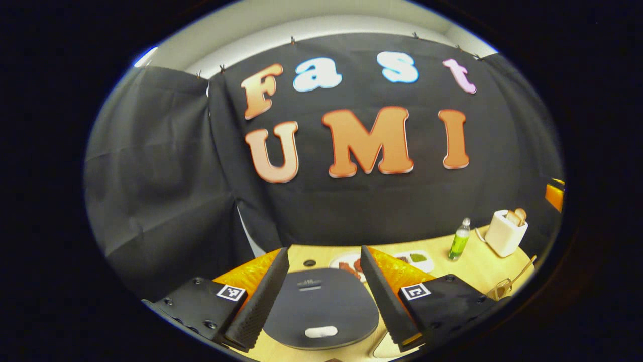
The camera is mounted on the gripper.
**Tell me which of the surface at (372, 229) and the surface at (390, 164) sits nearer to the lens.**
The surface at (390, 164).

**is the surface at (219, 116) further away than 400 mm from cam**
Yes.

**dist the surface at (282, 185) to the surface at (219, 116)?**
673 mm.

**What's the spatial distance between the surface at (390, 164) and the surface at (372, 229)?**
344 mm.

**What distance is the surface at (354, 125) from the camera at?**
587 mm.

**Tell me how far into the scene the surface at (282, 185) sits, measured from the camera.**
797 mm.

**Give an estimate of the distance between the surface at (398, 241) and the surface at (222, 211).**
961 mm.

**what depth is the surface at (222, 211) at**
794 mm.

